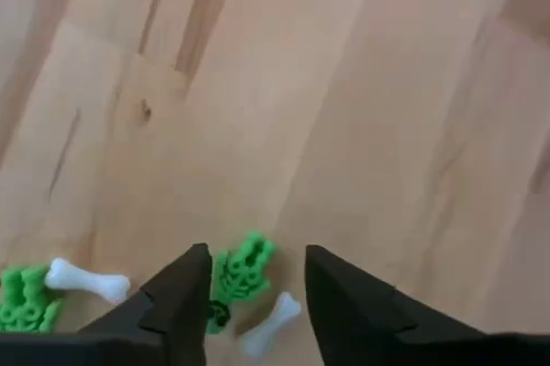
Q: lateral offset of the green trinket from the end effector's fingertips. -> Left: 6mm
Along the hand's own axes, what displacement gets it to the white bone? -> Right: 4mm, down: 26mm, forward: 4mm
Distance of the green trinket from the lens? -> Approximately 109mm
